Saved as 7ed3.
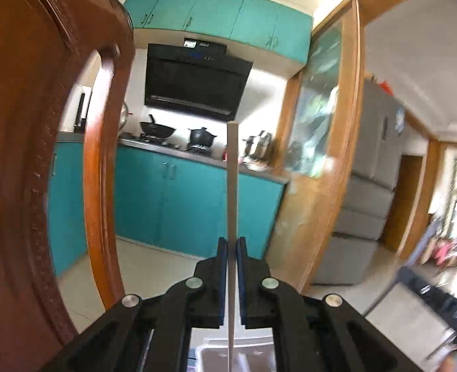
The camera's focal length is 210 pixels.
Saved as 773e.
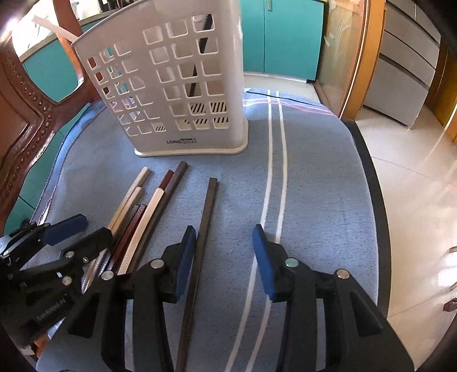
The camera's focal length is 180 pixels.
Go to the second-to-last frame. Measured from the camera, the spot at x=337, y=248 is 4.8 feet away.
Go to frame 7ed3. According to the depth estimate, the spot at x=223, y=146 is 6.0 feet from the camera.
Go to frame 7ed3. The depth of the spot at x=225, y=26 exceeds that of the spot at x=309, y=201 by 0.7 feet.
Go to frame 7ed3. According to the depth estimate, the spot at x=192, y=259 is 5.0 feet from the camera.
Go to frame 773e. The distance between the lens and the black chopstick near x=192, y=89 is 0.4 feet.
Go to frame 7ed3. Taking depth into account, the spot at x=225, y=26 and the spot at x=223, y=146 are 3.6 feet apart.
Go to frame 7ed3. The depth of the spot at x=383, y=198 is 4.7 feet.
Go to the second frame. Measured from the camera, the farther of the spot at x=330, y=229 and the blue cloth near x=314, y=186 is the blue cloth near x=314, y=186.
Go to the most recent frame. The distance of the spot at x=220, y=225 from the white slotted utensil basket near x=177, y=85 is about 0.4 feet.
